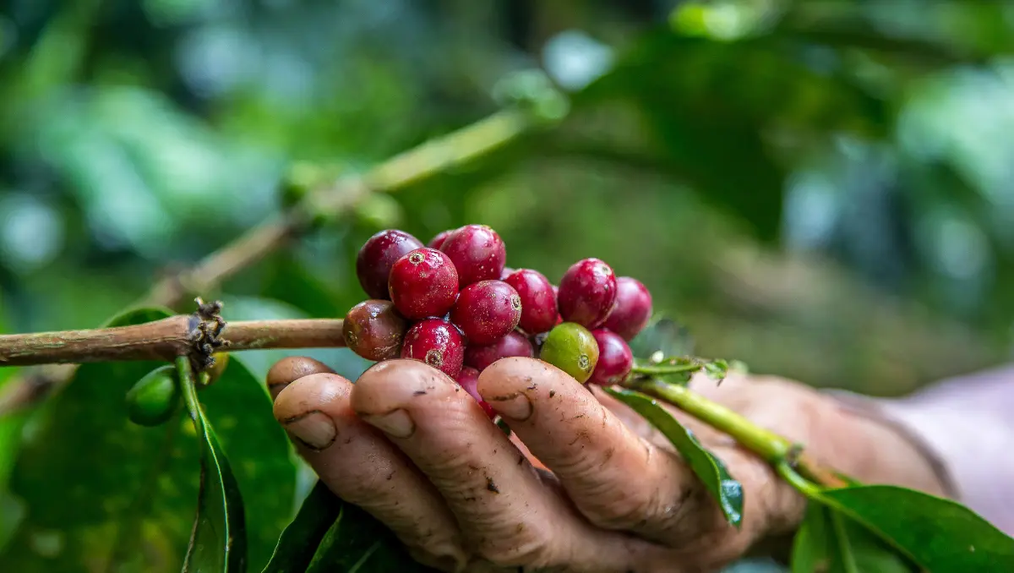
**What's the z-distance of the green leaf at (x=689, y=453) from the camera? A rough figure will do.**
20 centimeters

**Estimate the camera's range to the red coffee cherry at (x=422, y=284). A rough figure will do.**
18 centimeters

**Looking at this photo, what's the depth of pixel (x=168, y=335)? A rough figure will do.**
18 centimeters

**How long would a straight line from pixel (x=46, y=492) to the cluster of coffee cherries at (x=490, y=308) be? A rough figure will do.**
13 centimeters

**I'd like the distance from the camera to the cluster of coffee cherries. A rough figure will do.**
18 centimeters

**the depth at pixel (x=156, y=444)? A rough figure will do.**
22 centimeters

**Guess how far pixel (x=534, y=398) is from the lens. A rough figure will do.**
17 centimeters

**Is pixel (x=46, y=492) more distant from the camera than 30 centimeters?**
no

